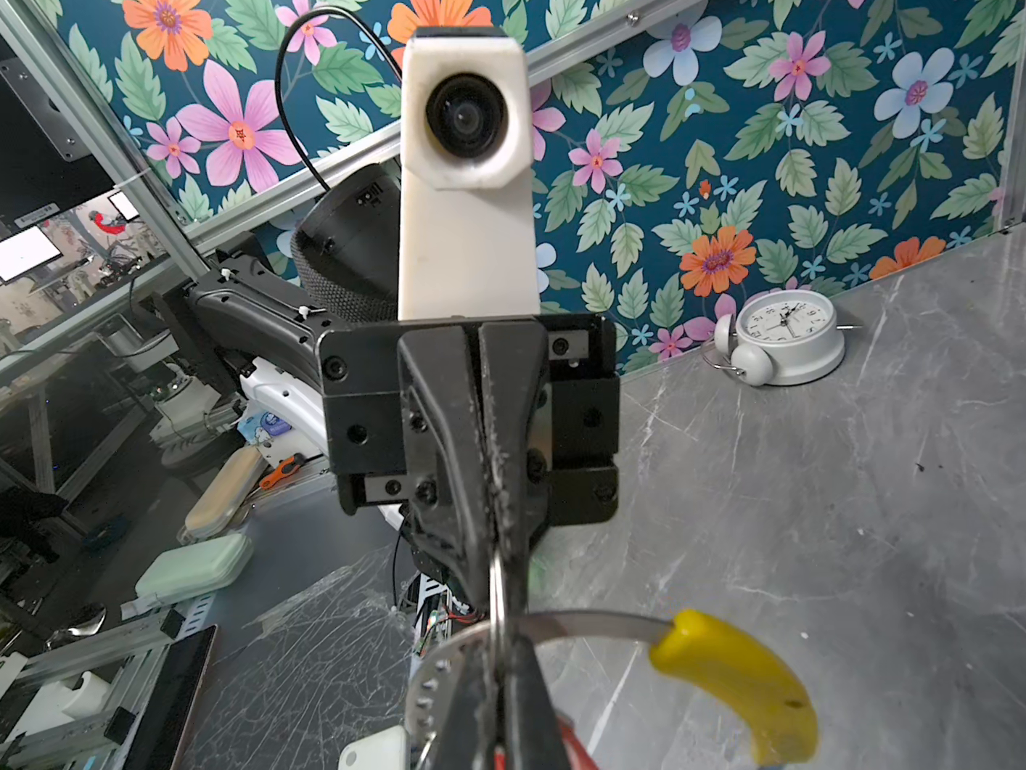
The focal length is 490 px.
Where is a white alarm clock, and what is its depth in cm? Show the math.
Position in the image: (785, 342)
Edges: (764, 295), (794, 384)
Span in pixels = sqrt((794 - 764)**2 + (384 - 295)**2) = 94 px
True span ~ 11.6 cm
Distance = focal length * true span / span in pixels = 490 * 11.6 / 94 = 60.5 cm
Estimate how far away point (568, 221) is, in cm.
66.1
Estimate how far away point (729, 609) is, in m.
0.418
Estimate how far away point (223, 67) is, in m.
0.552
